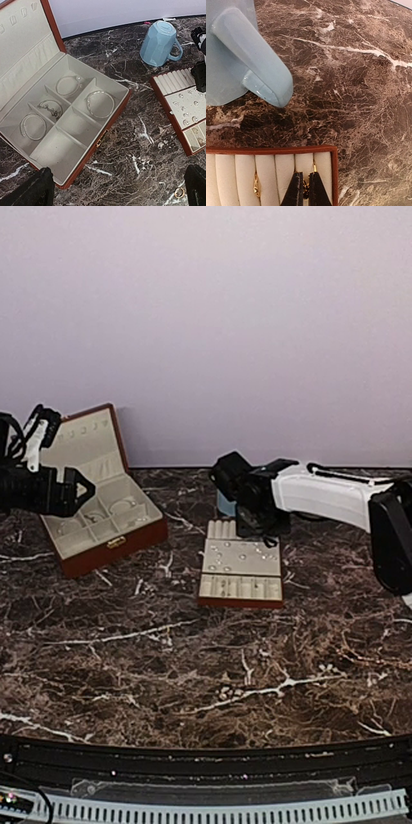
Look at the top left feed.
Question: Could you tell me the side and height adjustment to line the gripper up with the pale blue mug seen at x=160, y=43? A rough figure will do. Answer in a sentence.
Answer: For a straight-on approach to the pale blue mug seen at x=160, y=43, shift the end effector 4 inches right and 1 inch up.

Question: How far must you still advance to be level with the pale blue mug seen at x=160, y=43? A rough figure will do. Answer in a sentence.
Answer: Looking down the gripper's axis, the fingertips are behind the pale blue mug seen at x=160, y=43 by 14 inches.

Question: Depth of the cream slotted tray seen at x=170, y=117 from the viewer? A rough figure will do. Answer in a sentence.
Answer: The cream slotted tray seen at x=170, y=117 has a depth from the camera of 15 inches.

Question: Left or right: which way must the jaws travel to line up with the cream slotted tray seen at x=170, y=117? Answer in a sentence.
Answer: Aligning the TCP with the cream slotted tray seen at x=170, y=117 requires a shift to the right.

